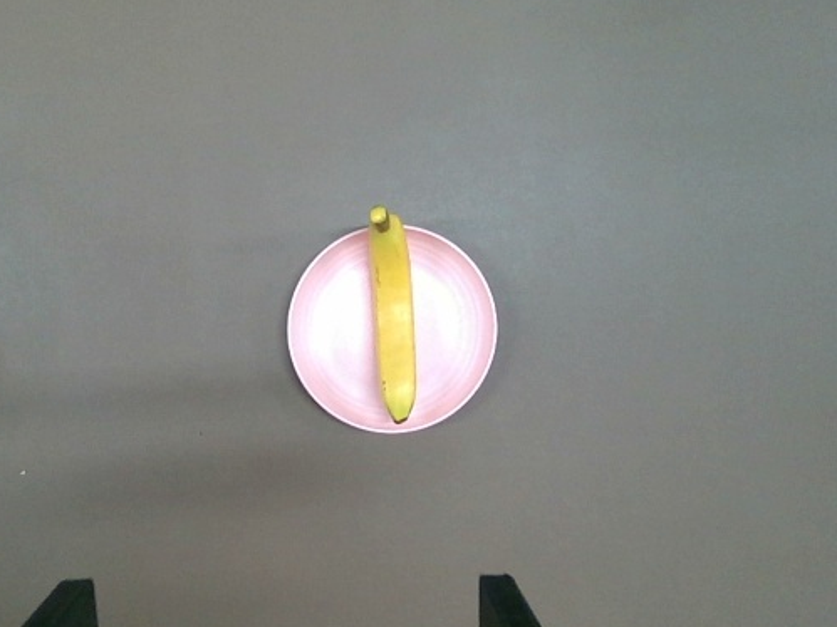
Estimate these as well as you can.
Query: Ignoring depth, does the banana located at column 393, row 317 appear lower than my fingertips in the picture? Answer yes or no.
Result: No.
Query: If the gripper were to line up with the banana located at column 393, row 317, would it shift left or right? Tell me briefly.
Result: Easy: right.
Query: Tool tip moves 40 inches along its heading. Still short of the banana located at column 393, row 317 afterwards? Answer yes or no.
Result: No
